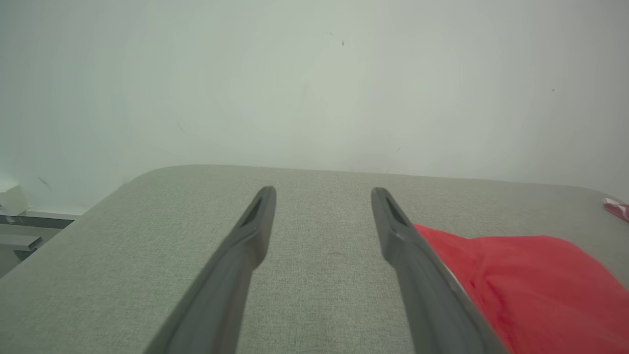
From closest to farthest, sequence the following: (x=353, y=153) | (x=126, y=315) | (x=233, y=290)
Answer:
(x=233, y=290)
(x=126, y=315)
(x=353, y=153)

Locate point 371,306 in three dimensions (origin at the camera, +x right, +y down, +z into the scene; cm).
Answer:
(5.3, 11.4, 22.3)

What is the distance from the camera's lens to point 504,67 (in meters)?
0.57

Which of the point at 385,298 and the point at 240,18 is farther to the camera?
the point at 240,18

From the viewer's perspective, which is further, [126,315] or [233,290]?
[126,315]

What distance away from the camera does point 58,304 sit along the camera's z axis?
0.21 metres

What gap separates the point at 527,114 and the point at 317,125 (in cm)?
57.2

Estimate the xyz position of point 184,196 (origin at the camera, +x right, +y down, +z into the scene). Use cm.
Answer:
(-20.7, 1.7, 37.2)

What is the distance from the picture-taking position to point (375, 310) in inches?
8.64

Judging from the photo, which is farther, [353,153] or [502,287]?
[353,153]

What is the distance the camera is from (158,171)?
466 millimetres

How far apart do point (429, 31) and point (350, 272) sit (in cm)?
57.9

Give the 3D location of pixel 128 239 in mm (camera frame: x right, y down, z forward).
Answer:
(-231, 65, 284)

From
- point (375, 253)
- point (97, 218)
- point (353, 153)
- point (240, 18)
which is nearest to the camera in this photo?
point (375, 253)

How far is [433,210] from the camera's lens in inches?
14.23

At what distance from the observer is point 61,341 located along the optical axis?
0.18 metres

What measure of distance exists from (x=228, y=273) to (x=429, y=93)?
0.67 meters

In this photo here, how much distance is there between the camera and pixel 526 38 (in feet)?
1.78

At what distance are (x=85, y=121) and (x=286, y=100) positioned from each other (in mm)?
543

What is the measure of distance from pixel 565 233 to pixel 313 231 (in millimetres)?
371

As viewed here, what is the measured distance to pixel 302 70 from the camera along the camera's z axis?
56.9 centimetres

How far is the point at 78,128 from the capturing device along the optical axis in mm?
611

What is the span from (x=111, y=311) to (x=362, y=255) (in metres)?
0.25
